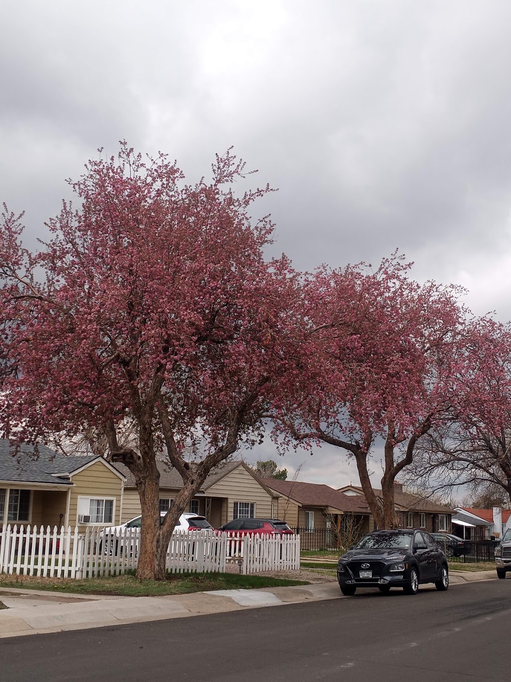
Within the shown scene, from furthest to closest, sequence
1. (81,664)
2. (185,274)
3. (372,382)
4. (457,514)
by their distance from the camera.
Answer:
(457,514), (372,382), (185,274), (81,664)

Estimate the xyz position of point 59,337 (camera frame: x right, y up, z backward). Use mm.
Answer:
(-4003, 71, -15016)

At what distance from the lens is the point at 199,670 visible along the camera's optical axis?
830 cm

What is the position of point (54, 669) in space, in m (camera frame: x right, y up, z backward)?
(-2.26, -3.69, -8.25)

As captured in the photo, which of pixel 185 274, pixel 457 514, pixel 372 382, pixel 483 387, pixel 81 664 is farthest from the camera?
pixel 457 514

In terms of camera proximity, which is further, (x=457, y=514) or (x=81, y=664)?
(x=457, y=514)

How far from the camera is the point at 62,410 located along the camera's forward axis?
1554cm

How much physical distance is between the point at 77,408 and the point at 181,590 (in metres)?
4.62

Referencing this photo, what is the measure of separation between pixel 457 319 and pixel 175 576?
13.4 m

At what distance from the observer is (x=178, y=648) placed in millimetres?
9812

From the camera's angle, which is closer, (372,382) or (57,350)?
(57,350)

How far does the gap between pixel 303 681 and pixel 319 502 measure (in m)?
39.5

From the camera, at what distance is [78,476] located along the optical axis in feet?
95.6

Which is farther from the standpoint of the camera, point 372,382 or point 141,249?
point 372,382

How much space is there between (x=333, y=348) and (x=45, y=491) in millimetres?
16296

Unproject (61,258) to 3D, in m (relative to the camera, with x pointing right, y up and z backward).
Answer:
(-4.41, 1.88, -16.66)

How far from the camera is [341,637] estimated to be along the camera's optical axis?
11.0 meters

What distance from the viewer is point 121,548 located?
18.4 m

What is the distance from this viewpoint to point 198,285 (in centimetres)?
1541

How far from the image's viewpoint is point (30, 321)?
15.8 m

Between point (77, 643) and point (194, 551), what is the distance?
10183 millimetres

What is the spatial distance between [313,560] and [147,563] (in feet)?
49.3

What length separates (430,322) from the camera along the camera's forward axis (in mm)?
25031
